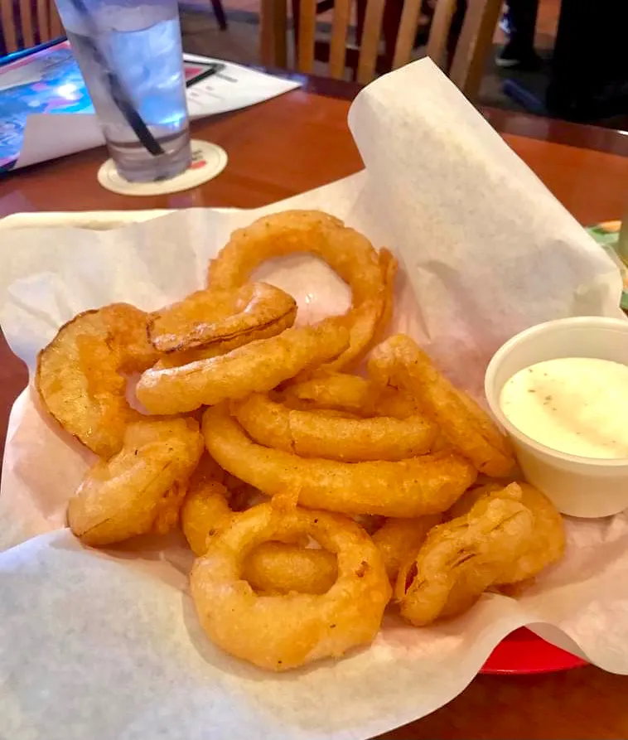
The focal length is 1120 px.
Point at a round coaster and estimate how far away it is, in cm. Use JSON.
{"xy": [187, 180], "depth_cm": 77.7}
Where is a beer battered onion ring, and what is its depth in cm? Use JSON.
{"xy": [339, 477], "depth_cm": 49.6}
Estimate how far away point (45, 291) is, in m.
0.604
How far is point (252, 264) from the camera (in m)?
0.631
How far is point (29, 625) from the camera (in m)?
0.454
